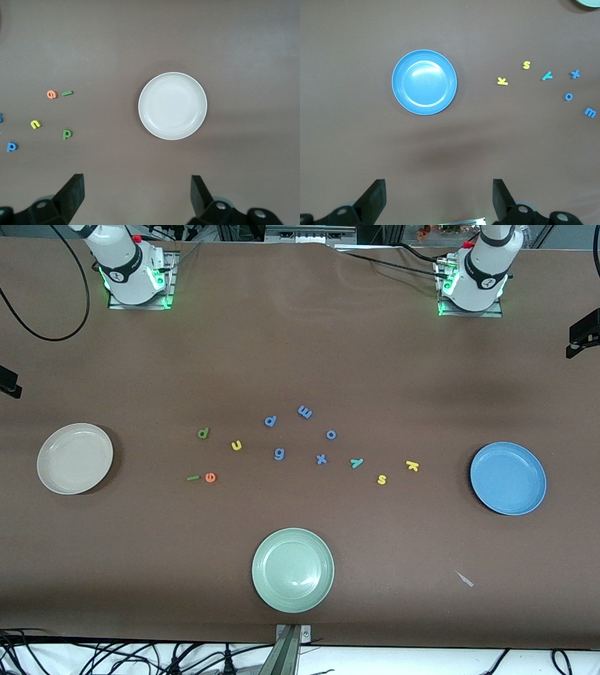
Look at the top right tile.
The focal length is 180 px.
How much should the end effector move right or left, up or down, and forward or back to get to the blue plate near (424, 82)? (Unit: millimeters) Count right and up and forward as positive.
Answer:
-73, 127, 416
